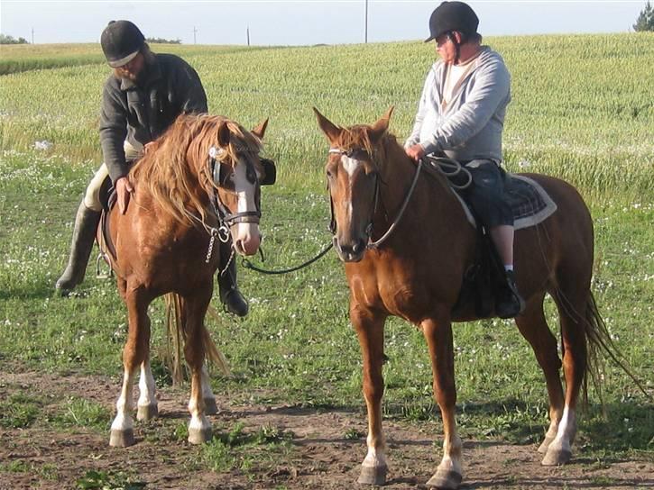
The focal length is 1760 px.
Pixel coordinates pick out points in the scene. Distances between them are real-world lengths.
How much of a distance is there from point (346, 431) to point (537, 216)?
191 cm

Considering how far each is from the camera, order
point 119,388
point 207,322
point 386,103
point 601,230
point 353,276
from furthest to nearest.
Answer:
point 386,103 → point 601,230 → point 207,322 → point 119,388 → point 353,276

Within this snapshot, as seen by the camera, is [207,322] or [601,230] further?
[601,230]

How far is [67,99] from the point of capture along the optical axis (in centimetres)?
6170

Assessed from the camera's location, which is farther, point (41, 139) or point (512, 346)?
point (41, 139)

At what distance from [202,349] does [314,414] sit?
1.01m

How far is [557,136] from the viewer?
41.3 metres

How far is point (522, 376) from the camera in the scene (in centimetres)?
1349

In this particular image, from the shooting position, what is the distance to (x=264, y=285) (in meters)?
18.8

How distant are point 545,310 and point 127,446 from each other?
6.67 metres

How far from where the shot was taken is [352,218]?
8845 mm

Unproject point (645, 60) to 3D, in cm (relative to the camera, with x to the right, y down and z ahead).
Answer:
(1265, -733, 6977)

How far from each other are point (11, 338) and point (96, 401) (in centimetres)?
286

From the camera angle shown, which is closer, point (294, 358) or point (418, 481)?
point (418, 481)

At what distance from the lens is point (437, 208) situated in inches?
392

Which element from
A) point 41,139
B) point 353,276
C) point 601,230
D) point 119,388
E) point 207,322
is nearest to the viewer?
point 353,276

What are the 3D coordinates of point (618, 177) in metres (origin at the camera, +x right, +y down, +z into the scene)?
(4.61, -1.06, 27.76)

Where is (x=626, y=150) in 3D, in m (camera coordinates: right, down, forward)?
(5.39, -1.70, 31.61)

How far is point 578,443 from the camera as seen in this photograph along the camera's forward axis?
11.3m

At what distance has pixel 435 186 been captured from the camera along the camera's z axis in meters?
10.1

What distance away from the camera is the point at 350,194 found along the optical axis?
351 inches

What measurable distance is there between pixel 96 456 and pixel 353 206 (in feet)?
9.69

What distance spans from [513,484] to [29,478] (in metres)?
2.76
